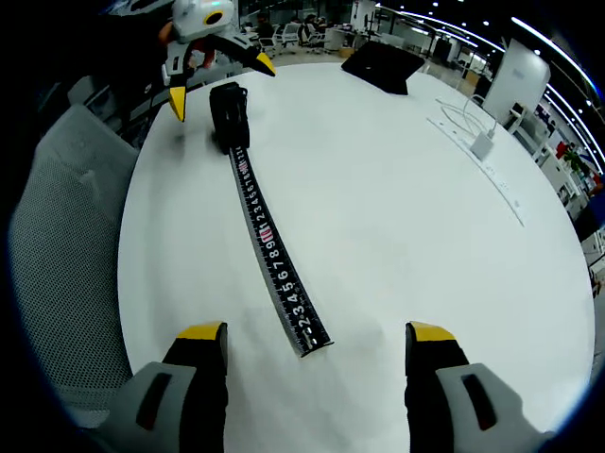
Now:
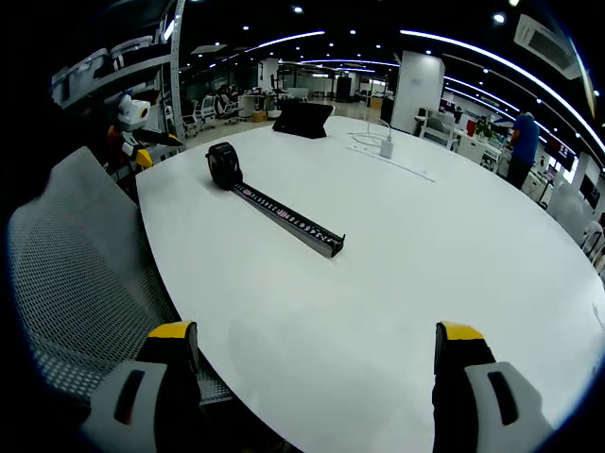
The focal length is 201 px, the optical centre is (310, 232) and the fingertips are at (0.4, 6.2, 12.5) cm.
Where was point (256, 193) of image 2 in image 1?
[253, 171]
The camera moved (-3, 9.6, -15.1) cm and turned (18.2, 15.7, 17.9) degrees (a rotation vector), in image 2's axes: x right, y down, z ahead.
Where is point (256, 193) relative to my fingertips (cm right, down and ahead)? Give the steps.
In image 1: (253, 171)
Lens distortion: small
Without the rotation = (253, 171) rotated by (-18.2, -15.7, -17.9) degrees = (182, 264)
Parallax in x = 182 - 256 = -74 px
Pixels from centre = 182 - 310 = -128 px
Depth = (focal length * move right - pixels from centre * move ahead) / parallax = (201 * (-3) - (-128) * (-15.1)) / (-74) = (-603 - 1932.8) / (-74) = -2535.8 / (-74) = 34.3 cm
Right of the camera ≈ -9.5 cm
Down from the camera ≈ -6.8 cm
Offset = (right, down, depth) - fingertips = (-9.5, -6.8, 34.3) - (0.4, 6.2, 12.5) = (-9.9, -13.0, 21.8) cm
Between the fingers? no
